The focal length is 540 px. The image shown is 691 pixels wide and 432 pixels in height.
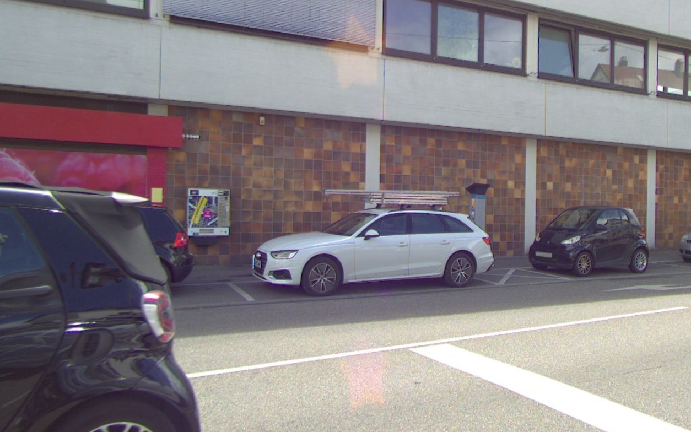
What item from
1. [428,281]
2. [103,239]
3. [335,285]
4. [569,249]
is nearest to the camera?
[103,239]

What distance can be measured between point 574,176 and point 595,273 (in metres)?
5.78

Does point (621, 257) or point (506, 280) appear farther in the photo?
point (621, 257)

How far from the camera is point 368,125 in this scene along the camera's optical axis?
14150mm

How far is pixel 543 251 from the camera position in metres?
12.3

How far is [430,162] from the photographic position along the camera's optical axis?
14.8 meters

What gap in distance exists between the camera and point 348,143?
13939mm

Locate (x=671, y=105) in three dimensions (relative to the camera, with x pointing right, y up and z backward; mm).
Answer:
(11029, 3575, -17559)

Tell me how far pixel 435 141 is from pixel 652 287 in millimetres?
6771

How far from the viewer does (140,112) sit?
38.9ft

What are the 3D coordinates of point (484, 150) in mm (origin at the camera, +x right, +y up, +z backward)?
(4076, 1823, -15547)

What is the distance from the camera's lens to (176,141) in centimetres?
1214

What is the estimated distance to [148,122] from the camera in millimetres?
11906

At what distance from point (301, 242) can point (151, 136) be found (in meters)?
4.91

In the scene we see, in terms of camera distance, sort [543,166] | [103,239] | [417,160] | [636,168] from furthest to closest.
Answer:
[636,168]
[543,166]
[417,160]
[103,239]

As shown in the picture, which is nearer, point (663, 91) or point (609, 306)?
point (609, 306)

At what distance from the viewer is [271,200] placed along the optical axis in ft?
43.5

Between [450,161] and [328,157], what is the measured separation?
3.66 m

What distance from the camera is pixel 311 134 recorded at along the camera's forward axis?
13.6 m

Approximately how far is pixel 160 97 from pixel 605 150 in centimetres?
1369

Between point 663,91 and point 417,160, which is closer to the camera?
point 417,160

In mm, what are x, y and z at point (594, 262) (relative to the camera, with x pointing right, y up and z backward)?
(5748, -1021, -12167)

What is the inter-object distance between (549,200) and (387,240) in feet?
28.9
